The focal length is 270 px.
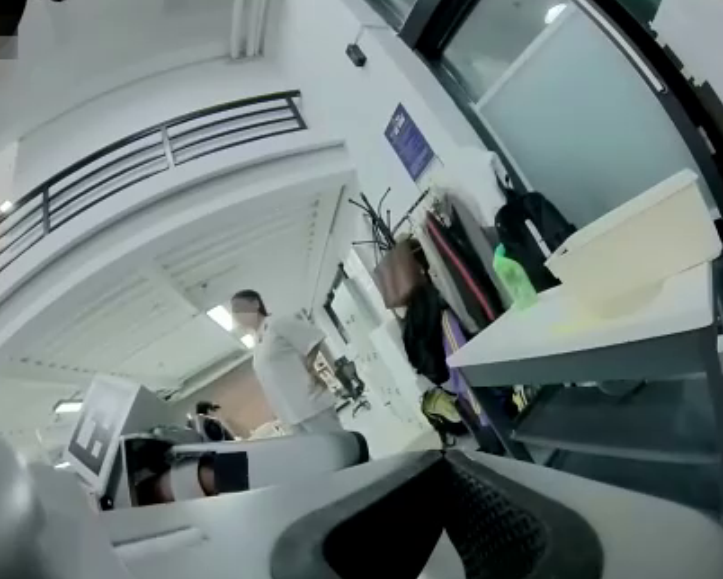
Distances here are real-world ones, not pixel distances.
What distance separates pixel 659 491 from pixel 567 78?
1.818 meters

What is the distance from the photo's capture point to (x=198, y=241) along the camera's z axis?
8.651 feet

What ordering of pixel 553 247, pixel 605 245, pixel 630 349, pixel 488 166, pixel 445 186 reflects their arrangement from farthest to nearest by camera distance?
pixel 445 186 → pixel 488 166 → pixel 553 247 → pixel 605 245 → pixel 630 349

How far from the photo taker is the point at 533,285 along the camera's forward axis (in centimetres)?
90.4

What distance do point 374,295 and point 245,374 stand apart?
4.093 meters

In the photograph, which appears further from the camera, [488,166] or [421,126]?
[421,126]

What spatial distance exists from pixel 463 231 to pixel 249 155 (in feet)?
5.882

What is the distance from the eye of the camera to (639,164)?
2.643ft

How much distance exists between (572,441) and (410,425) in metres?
2.579

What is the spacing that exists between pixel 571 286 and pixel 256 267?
376.9 centimetres

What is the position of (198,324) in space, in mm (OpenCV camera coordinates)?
(-2333, 452, 3825)

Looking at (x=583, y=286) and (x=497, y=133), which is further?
(x=497, y=133)

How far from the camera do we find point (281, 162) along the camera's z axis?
2270mm

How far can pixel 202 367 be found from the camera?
503.3 cm

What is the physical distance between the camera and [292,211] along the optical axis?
3114 mm

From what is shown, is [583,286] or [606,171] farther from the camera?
[606,171]

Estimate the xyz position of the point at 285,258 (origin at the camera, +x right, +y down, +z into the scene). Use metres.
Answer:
(-1.082, -0.443, 3.967)

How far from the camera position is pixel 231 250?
3110 mm

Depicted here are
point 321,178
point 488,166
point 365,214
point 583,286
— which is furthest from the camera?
point 321,178

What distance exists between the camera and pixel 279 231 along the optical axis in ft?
10.907

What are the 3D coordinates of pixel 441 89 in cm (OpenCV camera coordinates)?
(43.7, -132.5, 153.0)

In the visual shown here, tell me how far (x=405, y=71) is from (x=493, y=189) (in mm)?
1067

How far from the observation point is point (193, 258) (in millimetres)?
2800
